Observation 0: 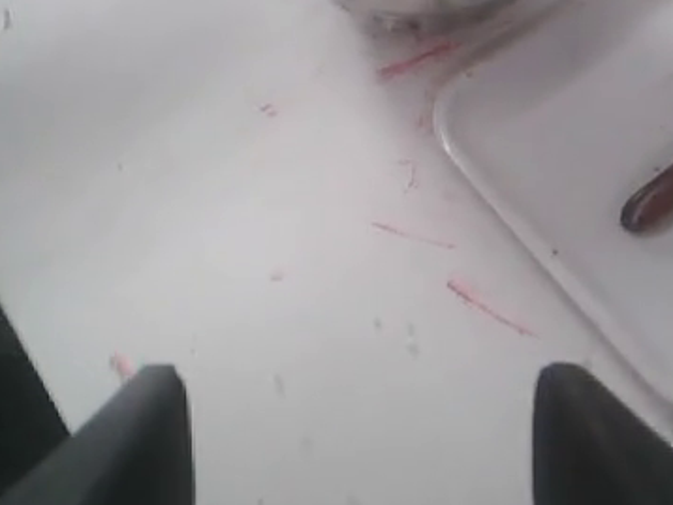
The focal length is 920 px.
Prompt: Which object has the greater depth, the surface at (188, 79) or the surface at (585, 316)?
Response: The surface at (188, 79) is further.

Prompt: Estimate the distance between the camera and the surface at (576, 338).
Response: Close to 40.4 cm.

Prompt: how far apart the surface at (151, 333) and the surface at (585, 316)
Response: Looks like 19.4 cm.

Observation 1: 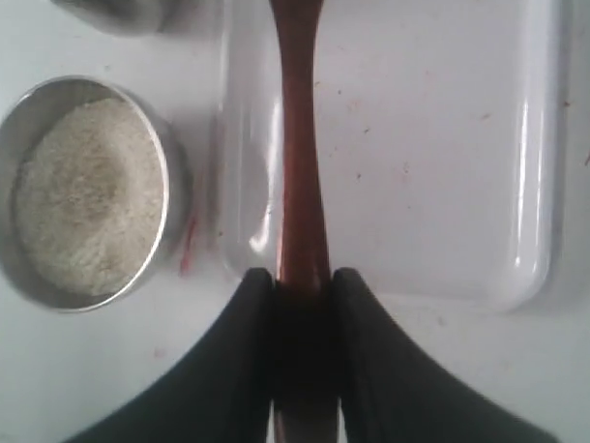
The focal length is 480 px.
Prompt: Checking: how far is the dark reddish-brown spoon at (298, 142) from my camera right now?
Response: The dark reddish-brown spoon at (298, 142) sits about 11.5 cm away.

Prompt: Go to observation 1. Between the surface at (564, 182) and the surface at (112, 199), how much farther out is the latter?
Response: Close to 6.1 cm.

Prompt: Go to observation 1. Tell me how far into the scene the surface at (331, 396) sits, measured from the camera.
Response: The depth is 10.7 cm.

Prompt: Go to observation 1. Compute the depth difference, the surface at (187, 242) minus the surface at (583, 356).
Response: The surface at (187, 242) sits 7.8 cm further back.

